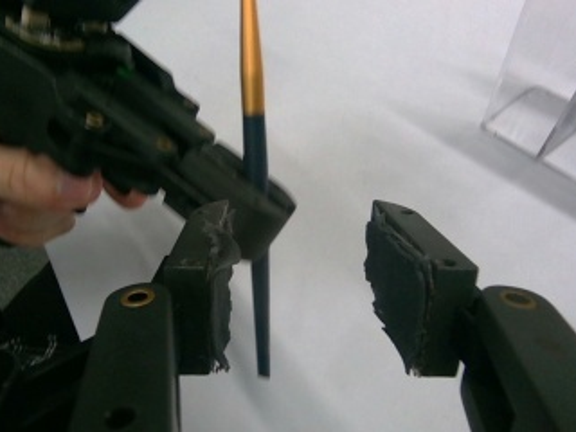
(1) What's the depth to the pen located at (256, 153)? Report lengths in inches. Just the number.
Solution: 5.1
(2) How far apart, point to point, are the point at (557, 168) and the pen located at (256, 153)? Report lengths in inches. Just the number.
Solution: 8.3
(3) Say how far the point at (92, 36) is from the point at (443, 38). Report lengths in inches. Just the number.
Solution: 11.1
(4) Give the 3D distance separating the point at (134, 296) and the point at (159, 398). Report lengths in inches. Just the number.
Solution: 1.0
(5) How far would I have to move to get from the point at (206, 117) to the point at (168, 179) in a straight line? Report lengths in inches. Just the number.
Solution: 7.8
